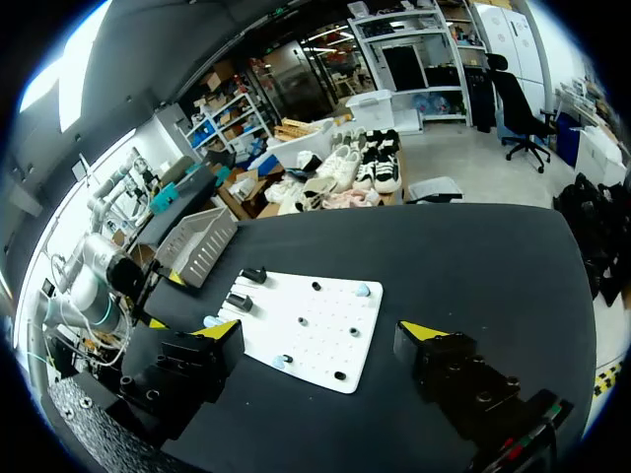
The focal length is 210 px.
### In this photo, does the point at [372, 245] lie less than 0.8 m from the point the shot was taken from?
yes

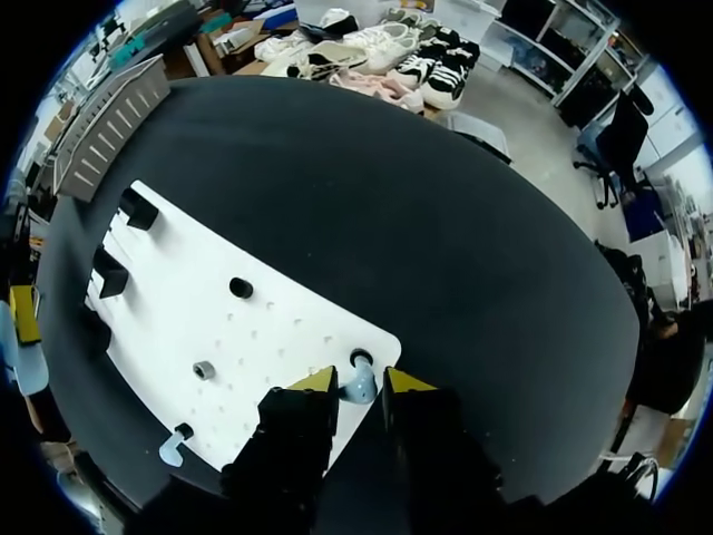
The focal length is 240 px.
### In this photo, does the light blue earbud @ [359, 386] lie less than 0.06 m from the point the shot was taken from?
no

